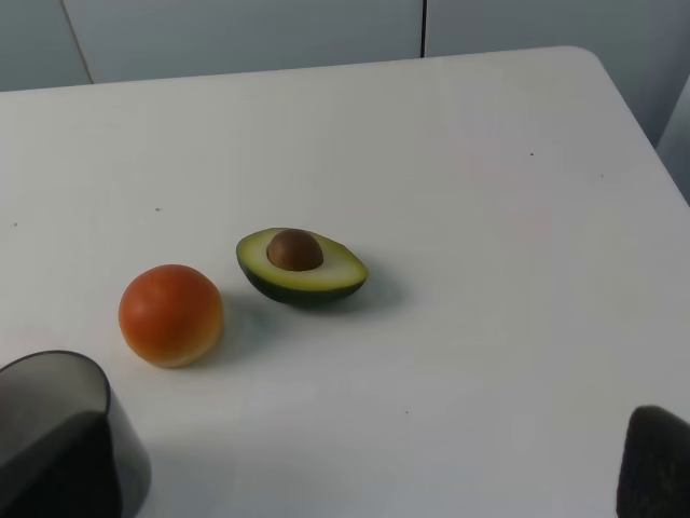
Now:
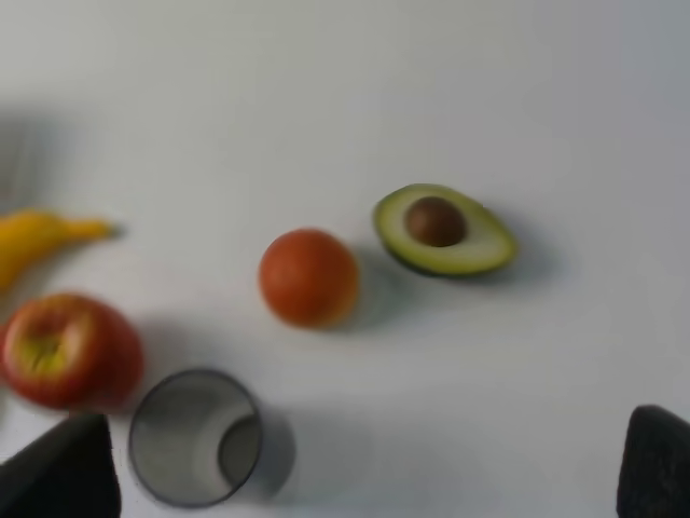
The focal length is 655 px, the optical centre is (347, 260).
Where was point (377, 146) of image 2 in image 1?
[242, 214]
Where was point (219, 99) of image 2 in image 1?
[90, 187]
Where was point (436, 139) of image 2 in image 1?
[294, 207]
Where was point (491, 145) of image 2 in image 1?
[342, 209]
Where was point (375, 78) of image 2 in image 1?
[238, 166]
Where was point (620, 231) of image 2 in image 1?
[459, 265]
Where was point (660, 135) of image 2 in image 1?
[481, 195]
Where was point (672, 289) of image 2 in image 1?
[509, 305]
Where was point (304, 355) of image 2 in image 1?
[169, 393]
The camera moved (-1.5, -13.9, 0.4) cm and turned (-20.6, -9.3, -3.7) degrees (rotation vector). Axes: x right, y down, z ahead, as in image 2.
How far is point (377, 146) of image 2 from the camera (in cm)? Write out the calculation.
Match in image 1: (242, 214)
Lens distortion: small
Corrected for the turn = (242, 214) rotated by (20.6, 9.3, 3.7) degrees = (357, -42)
Parallax in y = -42 - 146 = -188 px
Pixels from centre = -42 - 260 = -302 px
Depth = (focal length × move down - pixels from centre × move ahead) / parallax = (655 × (-13.9) - (-302) × 0.4) / (-188) = (-9104.5 - (-120.8)) / (-188) = -8983.7 / (-188) = 47.8 cm
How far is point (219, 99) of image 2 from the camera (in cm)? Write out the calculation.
Match in image 1: (90, 187)
Lens distortion: small
Corrected for the turn = (90, 187) rotated by (20.6, 9.3, 3.7) degrees = (199, -78)
Parallax in y = -78 - 99 = -177 px
Pixels from centre = -78 - 260 = -338 px
Depth = (focal length × move down - pixels from centre × move ahead) / parallax = (655 × (-13.9) - (-338) × 0.4) / (-177) = (-9104.5 - (-135.2)) / (-177) = -8969.3 / (-177) = 50.7 cm
